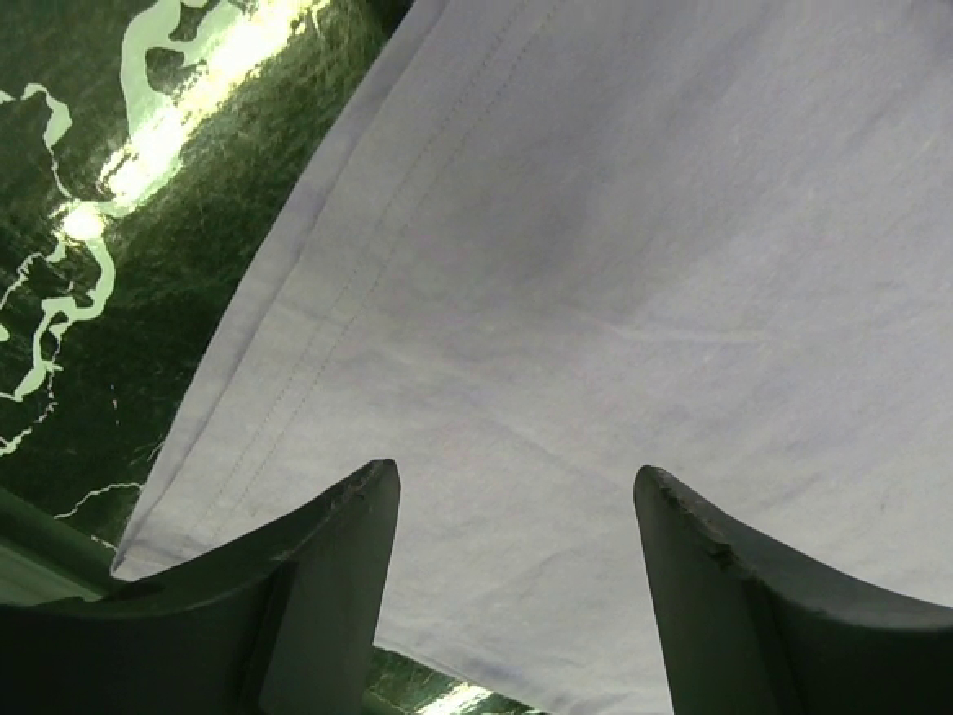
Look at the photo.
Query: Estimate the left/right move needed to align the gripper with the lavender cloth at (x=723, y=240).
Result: 5.7 cm to the right
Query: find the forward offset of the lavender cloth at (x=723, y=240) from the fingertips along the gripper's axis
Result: 6.5 cm
